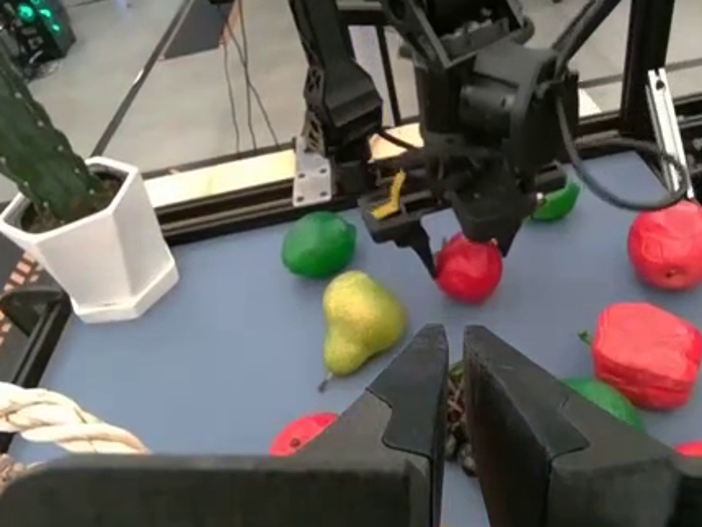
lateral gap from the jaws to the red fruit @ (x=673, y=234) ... right by 23.1 centimeters
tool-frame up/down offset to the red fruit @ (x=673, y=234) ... down by 8.2 centimeters
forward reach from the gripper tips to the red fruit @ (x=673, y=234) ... 35.9 centimeters
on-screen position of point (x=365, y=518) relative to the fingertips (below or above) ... below
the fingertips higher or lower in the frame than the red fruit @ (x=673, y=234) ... lower
